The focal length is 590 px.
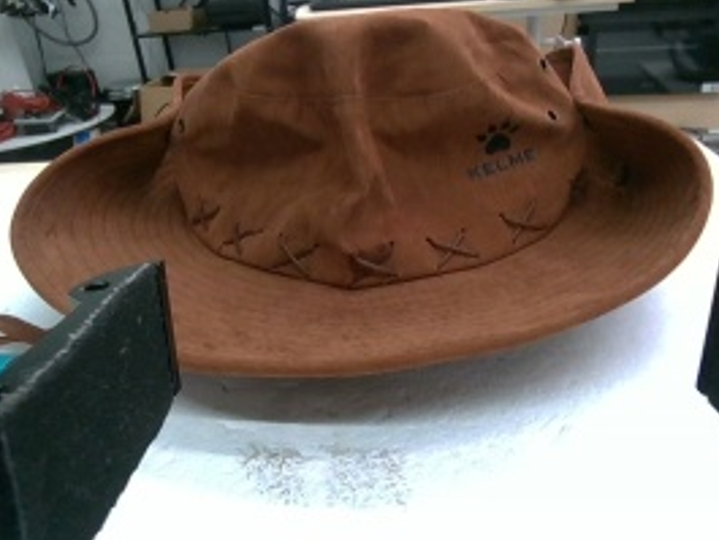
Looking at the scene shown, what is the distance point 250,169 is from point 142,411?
225 millimetres

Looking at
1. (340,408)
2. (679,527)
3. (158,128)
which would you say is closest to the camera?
(679,527)

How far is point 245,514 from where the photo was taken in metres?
0.17

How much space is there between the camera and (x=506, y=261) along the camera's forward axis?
0.901ft

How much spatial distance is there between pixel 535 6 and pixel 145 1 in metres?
2.64

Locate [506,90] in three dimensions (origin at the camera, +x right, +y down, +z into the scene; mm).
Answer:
(71, -86, 281)

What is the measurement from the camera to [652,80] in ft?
8.43

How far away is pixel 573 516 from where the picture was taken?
0.16 meters

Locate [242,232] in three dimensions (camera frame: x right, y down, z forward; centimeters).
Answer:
(-5.8, -1.9, 29.6)

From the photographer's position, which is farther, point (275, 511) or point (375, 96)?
point (375, 96)

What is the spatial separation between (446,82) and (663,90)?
2.76 metres

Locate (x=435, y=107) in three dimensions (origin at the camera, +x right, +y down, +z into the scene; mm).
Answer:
(34, -73, 263)

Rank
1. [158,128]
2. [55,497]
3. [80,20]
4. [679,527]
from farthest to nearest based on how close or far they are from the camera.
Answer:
[80,20] → [158,128] → [679,527] → [55,497]

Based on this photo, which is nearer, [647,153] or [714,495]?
[714,495]

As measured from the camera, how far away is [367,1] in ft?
4.97

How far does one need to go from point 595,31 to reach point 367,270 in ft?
8.82

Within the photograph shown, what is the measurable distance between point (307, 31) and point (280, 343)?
13.3cm

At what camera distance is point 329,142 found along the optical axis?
0.878 ft

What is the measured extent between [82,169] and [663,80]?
9.263 feet

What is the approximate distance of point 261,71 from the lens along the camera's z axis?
26.4cm

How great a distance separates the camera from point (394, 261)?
0.27 metres

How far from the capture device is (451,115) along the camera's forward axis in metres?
0.27

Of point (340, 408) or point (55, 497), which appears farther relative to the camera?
point (340, 408)
